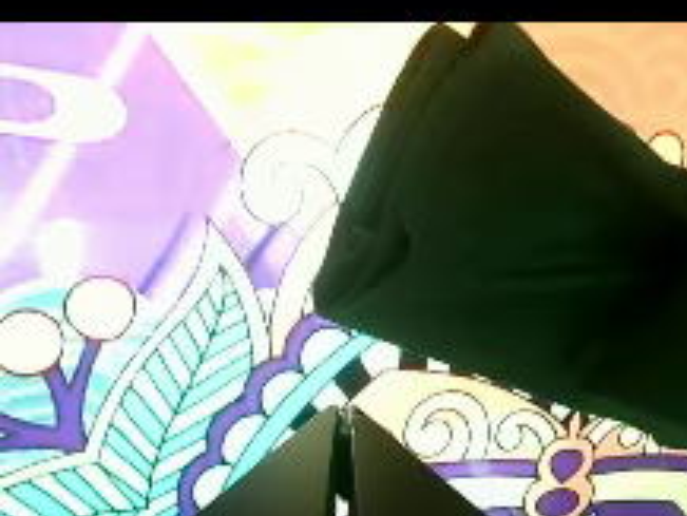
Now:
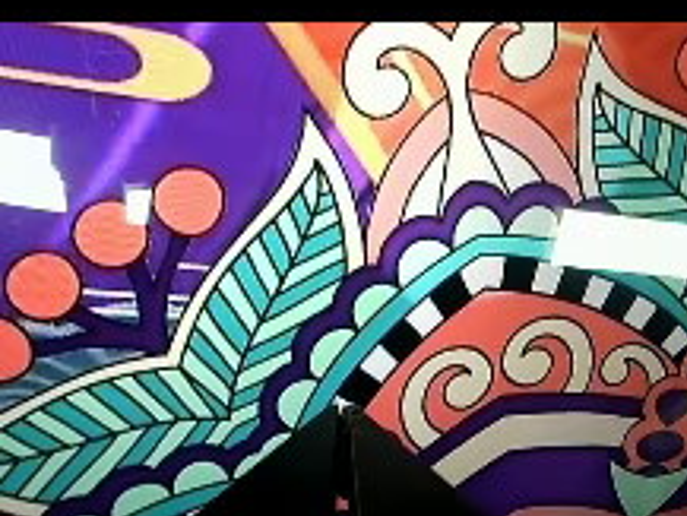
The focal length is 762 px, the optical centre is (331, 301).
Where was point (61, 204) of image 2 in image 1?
out of view
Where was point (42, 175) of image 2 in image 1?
out of view
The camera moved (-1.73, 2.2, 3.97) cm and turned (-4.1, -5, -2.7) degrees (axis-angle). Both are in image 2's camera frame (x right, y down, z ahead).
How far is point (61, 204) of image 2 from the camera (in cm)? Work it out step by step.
In image 1: out of view, so can't triangulate
Estimated depth ≈ 40.9 cm
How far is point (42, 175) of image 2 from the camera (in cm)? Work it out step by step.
In image 1: out of view, so can't triangulate
Estimated depth ≈ 40.1 cm
